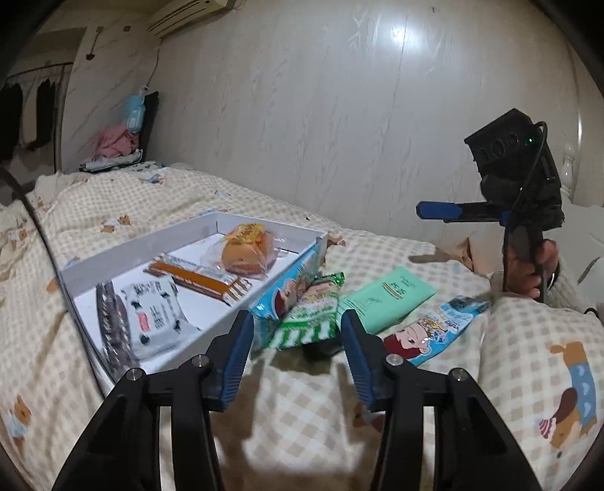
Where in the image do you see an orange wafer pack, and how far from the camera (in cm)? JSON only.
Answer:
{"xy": [199, 281], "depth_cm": 21.4}

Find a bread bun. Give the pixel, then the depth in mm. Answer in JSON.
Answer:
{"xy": [247, 253], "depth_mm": 247}

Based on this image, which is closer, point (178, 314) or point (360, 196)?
point (178, 314)

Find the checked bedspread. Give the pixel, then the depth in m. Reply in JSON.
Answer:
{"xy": [302, 416], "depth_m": 0.102}

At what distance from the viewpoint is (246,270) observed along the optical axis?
25.0 centimetres

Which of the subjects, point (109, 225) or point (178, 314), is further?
point (109, 225)

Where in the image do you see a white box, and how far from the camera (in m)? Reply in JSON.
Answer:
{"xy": [124, 254], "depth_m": 0.228}

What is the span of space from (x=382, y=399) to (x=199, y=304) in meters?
0.183

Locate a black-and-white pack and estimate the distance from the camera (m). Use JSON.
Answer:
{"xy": [151, 320], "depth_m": 0.151}

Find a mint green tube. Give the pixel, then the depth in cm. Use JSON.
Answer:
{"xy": [385, 298], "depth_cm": 19.5}

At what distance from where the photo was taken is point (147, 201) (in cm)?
44.6

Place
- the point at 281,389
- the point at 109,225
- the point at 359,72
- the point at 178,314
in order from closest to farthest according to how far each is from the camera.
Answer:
1. the point at 281,389
2. the point at 178,314
3. the point at 109,225
4. the point at 359,72

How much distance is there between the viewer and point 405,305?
192 mm

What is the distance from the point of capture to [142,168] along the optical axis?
1.035 meters

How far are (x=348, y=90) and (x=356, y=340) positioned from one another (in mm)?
883

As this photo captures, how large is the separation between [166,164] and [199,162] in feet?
1.197

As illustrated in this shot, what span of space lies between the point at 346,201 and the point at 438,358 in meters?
0.761

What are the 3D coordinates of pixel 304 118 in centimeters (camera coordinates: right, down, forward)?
(3.2, -54.3, 78.6)

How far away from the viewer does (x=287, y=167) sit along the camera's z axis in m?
0.897

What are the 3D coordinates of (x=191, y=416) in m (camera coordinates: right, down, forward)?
(-0.029, 0.044, 0.048)

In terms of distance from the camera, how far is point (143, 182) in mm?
469

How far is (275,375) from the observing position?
0.418ft

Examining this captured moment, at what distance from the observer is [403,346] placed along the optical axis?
0.148 m
